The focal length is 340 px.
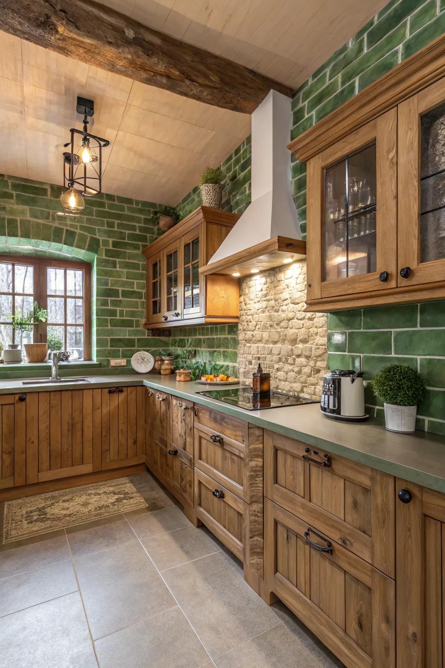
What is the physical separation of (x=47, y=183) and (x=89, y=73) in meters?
1.84

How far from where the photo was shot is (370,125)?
4.86 ft

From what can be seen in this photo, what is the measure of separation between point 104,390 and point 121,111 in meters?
2.35

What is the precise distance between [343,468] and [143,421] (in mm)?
2529

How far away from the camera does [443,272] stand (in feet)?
3.95

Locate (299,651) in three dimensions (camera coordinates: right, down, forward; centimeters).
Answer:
(33, 135, 145)

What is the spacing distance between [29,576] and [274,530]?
56.6 inches

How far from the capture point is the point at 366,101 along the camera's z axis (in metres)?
1.46

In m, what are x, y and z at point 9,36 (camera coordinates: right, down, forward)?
(-1.21, -1.69, 1.95)

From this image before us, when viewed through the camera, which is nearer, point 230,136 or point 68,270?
point 230,136

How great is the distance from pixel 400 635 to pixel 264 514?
0.74m

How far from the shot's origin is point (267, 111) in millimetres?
2365

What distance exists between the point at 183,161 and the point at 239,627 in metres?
3.47

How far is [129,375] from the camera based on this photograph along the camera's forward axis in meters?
3.91

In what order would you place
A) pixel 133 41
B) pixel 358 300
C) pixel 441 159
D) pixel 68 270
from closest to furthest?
1. pixel 441 159
2. pixel 358 300
3. pixel 133 41
4. pixel 68 270

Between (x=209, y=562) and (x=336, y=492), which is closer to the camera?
(x=336, y=492)

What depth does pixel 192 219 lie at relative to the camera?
3068mm

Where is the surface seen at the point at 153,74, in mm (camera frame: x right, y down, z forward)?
(-412, -1541, 2039)

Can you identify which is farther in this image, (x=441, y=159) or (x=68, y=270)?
(x=68, y=270)

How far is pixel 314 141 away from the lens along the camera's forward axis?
174cm

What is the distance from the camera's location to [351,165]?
1604 mm

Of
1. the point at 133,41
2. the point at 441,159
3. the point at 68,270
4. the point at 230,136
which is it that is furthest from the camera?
the point at 68,270

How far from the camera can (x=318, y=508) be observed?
4.61 ft
